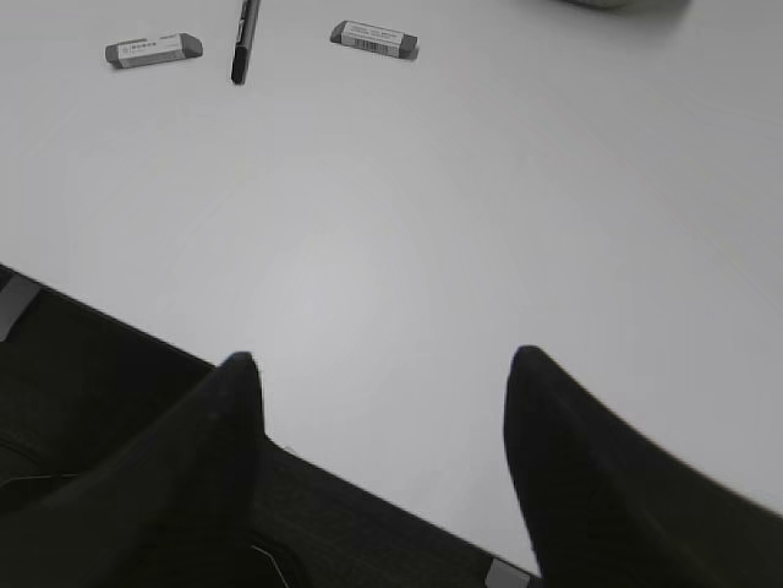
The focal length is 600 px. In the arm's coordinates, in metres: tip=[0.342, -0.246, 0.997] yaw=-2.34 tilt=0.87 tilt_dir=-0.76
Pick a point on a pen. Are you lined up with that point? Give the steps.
Pen: pixel (237, 66)
Where the gripper would land if it went straight down: (389, 497)
Offset right in the picture ≈ -0.104 m
Offset up in the picture ≈ 0.290 m
Picture right, in the arm's axes = (cos(yaw), sin(yaw)) = (cos(-2.34), sin(-2.34)) = (-0.696, -0.718)
Picture up, in the arm's axes = (-sin(yaw), cos(yaw)) = (0.718, -0.696)
Move = offset right × picture right + offset up × picture up = -0.104 × (-0.696, -0.718) + 0.290 × (0.718, -0.696) = (0.281, -0.127) m
New position = tip + move = (0.342, -0.246) + (0.281, -0.127) = (0.623, -0.373) m
Distance to move = √(0.281² + (-0.127)²) = 0.308 m
Lined up (within 0.02 m)? 0.308 ≥ 0.02, so no
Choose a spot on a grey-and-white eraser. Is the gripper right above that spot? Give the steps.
Grey-and-white eraser: pixel (173, 48)
Where the gripper would land if it went straight down: (389, 497)
Offset right in the picture ≈ -0.149 m
Offset up in the picture ≈ 0.302 m
Picture right, in the arm's axes = (cos(yaw), sin(yaw)) = (cos(-2.34), sin(-2.34)) = (-0.696, -0.718)
Picture up, in the arm's axes = (-sin(yaw), cos(yaw)) = (0.718, -0.696)
Move = offset right × picture right + offset up × picture up = -0.149 × (-0.696, -0.718) + 0.302 × (0.718, -0.696) = (0.321, -0.103) m
New position = tip + move = (0.342, -0.246) + (0.321, -0.103) = (0.663, -0.349) m
Distance to move = √(0.321² + (-0.103)²) = 0.337 m
Lined up (within 0.02 m)? 0.337 ≥ 0.02, so no
